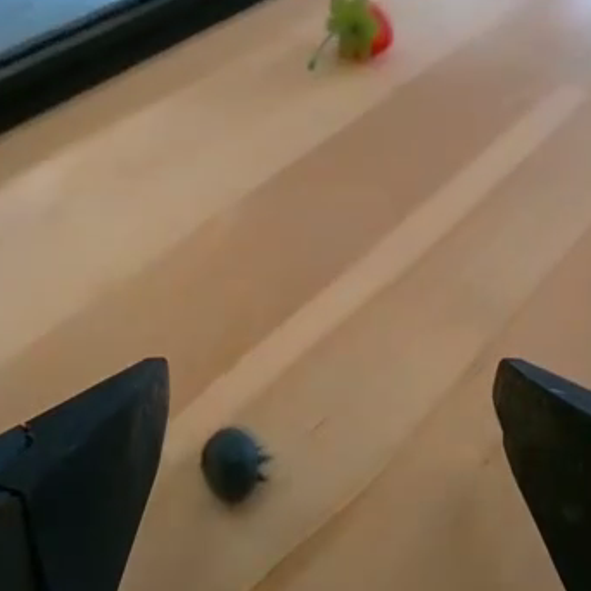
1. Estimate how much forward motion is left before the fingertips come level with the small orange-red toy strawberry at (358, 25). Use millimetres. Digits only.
154
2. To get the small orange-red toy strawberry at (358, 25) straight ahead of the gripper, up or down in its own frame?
up
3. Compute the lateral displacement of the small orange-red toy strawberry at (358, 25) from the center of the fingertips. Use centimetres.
right: 1.9
